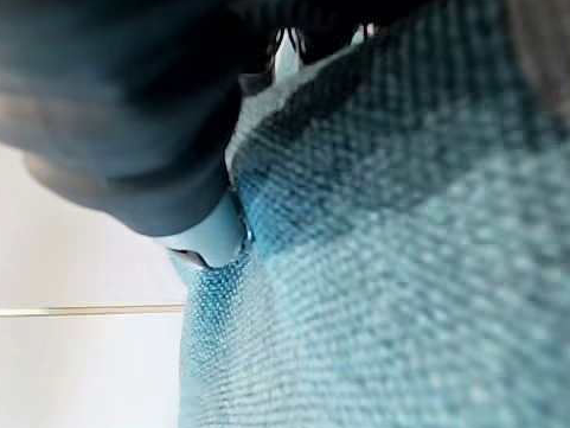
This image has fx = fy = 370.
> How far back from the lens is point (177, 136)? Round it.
It's 7 cm away.
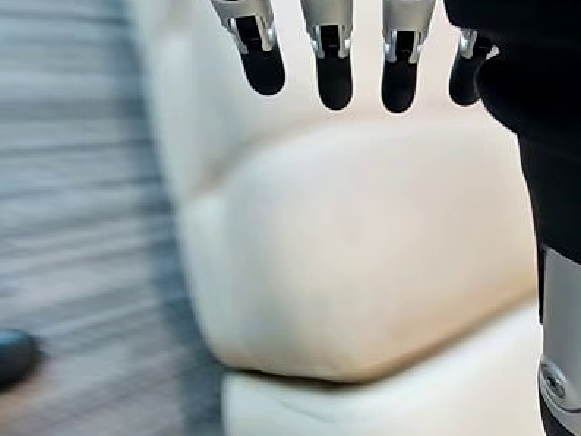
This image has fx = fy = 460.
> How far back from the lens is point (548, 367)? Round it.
It's 7 cm away.
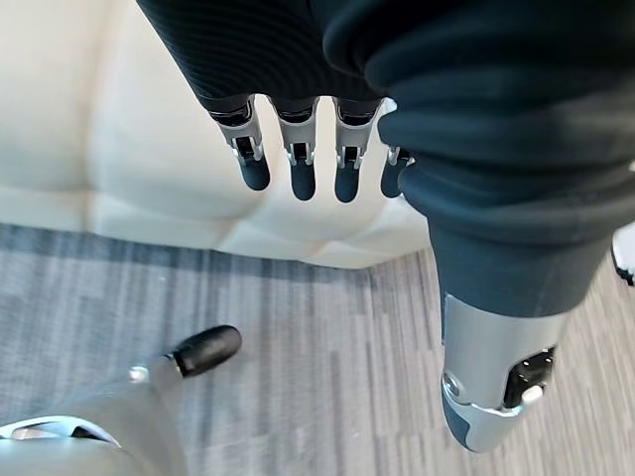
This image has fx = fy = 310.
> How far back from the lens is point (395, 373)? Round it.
It's 89 cm away.
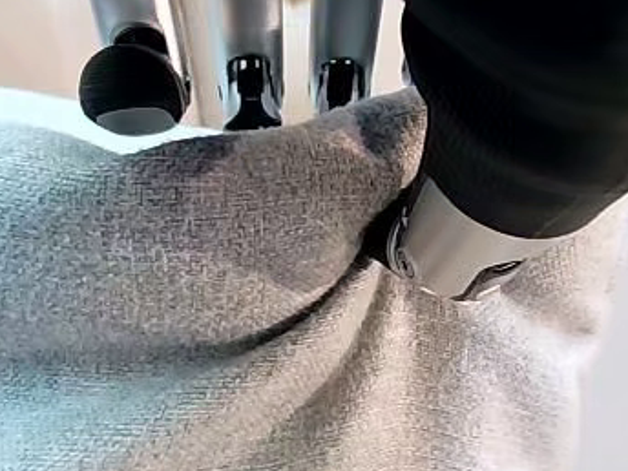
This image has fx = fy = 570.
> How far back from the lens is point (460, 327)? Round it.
It's 12 cm away.
